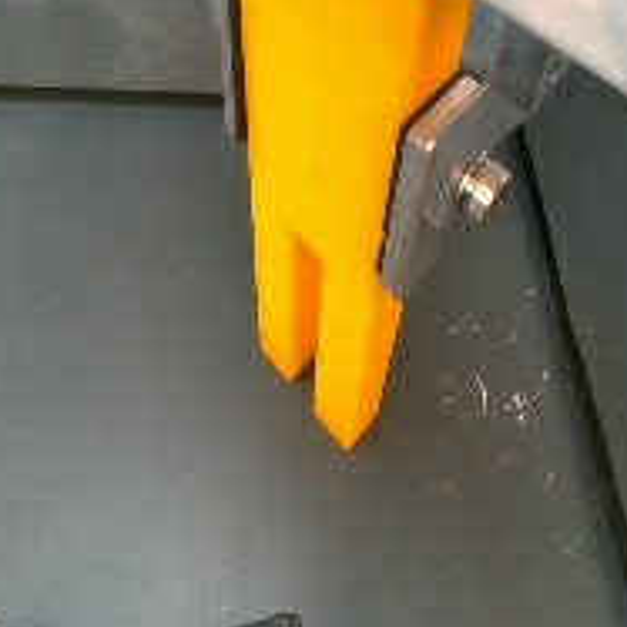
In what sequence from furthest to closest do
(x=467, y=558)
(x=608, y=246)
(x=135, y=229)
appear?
(x=135, y=229), (x=608, y=246), (x=467, y=558)

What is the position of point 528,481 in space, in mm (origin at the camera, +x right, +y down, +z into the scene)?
(84, 49, 210)

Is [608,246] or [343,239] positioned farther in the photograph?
[608,246]

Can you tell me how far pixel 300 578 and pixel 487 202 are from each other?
0.419 ft

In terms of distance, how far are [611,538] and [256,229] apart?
15.8 cm

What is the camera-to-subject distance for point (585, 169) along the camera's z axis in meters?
0.25

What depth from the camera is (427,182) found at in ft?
0.35

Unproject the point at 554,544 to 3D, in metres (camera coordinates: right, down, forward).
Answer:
(0.090, 0.064, 0.200)

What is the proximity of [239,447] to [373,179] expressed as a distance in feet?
0.39

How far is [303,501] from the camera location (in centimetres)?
20.3

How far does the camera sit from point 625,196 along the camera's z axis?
0.753ft

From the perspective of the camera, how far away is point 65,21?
276 millimetres

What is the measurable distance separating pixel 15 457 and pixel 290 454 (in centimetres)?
11.0

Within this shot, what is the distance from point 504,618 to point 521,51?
0.500 ft

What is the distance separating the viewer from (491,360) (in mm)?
232

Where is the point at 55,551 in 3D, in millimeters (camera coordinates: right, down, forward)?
(-95, 66, 191)

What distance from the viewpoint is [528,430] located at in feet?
0.72

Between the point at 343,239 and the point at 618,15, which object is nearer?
the point at 618,15

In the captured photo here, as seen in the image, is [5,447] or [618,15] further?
[5,447]

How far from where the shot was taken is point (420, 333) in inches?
9.31

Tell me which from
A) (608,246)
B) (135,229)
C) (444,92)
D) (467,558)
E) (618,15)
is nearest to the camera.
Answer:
(618,15)

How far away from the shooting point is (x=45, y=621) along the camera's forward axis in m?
0.18
